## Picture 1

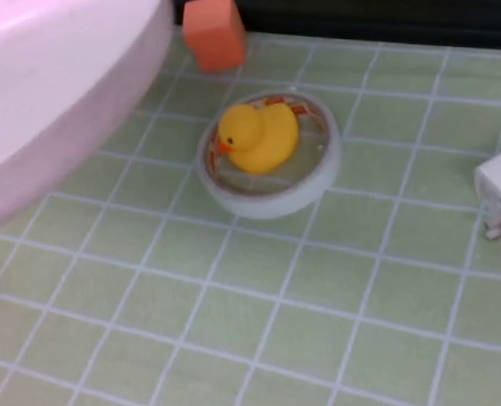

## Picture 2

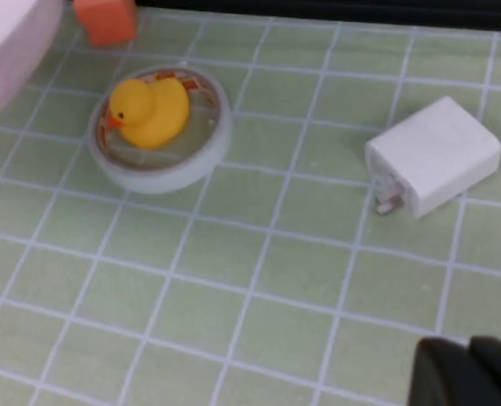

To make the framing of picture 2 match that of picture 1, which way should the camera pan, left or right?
left

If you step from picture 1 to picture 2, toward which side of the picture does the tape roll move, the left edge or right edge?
left edge

